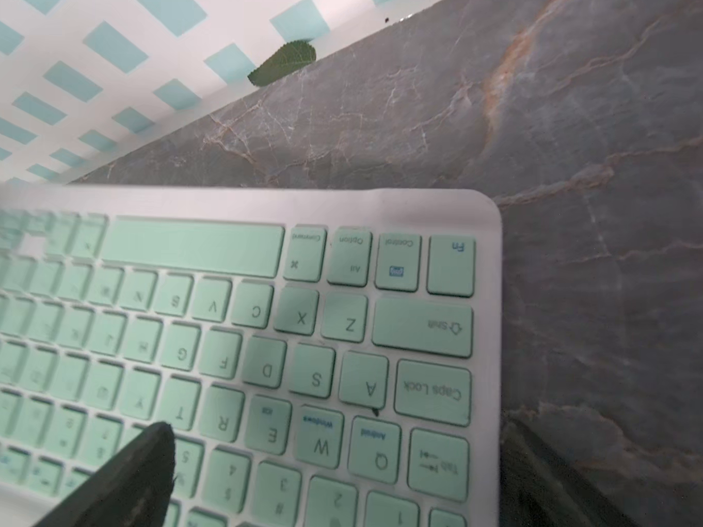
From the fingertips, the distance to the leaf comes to 8 inches.
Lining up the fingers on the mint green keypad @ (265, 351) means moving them 1 inch to the left and 0 inches up.
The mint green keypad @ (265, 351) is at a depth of 5 inches.
